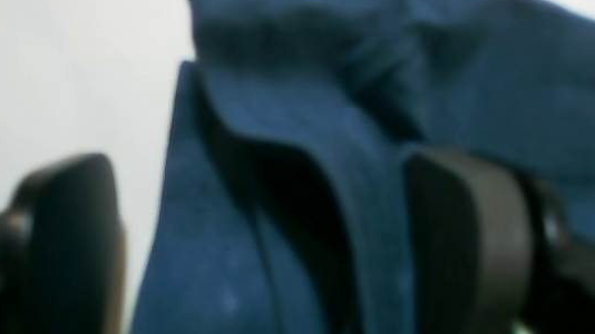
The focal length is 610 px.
- depth reading for the point at 40,97: 13.0 centimeters
- the point at 127,33 vs the point at 411,70 nearer camera: the point at 411,70
- the point at 255,71 camera distance: 11.1 centimeters
- d(the point at 411,70, the point at 594,129): 3.4 centimeters
- estimated depth of the point at 594,129: 11.0 centimeters
- est. distance the point at 40,97 to the point at 319,254: 7.1 centimeters
- the point at 319,254 distance to camera: 10.4 centimeters
- depth at the point at 366,101: 11.1 centimeters
